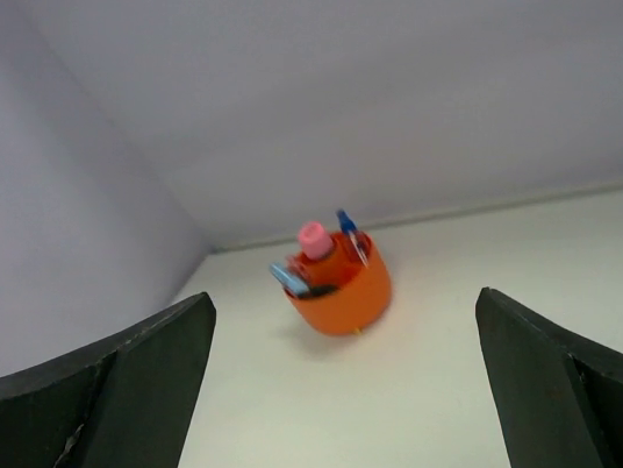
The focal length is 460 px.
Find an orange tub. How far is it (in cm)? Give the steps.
Location: (338, 314)
Opposite edges: (307, 322), (385, 268)
Apparent size = sqrt((385 - 307)**2 + (322 - 268)**2) = 95 px
True size ~ 13.4 cm
Depth = focal length * true size / apparent size = 460 * 13.4 / 95 = 64.9 cm
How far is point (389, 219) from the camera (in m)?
0.87
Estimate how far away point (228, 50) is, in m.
0.75
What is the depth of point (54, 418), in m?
0.07
